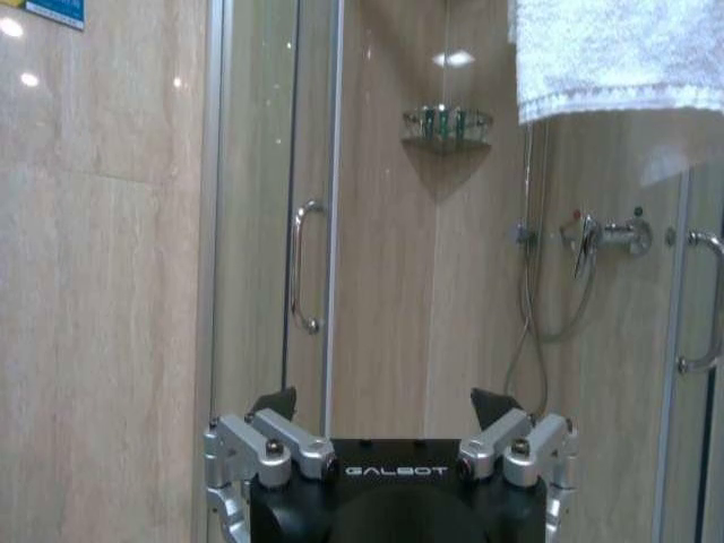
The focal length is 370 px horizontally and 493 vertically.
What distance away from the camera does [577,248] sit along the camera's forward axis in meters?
1.019

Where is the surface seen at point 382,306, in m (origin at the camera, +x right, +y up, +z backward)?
(0.059, -0.074, -1.262)

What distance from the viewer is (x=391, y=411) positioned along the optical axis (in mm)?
1319

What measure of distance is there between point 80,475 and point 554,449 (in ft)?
3.097

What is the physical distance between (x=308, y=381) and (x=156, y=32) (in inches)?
26.42

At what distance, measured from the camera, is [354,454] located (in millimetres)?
146

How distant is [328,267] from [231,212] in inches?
17.11

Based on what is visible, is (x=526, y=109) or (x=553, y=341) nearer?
(x=526, y=109)

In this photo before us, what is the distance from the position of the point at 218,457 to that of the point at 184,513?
0.919 m

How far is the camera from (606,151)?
0.972 m

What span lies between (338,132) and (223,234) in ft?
1.462

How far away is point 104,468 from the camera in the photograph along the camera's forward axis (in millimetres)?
787

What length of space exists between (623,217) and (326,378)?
84.3 centimetres

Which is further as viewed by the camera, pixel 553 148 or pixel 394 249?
pixel 394 249

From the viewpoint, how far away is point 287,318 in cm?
58.0

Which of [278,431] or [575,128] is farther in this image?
[575,128]

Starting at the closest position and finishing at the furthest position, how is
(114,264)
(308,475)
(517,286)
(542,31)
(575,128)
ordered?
(308,475) → (542,31) → (114,264) → (575,128) → (517,286)

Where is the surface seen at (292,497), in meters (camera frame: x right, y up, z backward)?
(-0.025, -0.057, -0.126)

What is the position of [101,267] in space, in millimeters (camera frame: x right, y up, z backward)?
(-550, 15, -760)

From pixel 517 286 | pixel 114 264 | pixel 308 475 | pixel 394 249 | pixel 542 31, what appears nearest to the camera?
pixel 308 475

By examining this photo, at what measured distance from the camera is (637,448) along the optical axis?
2.994 ft

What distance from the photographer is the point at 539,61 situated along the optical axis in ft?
1.257

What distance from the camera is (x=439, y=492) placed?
129 mm
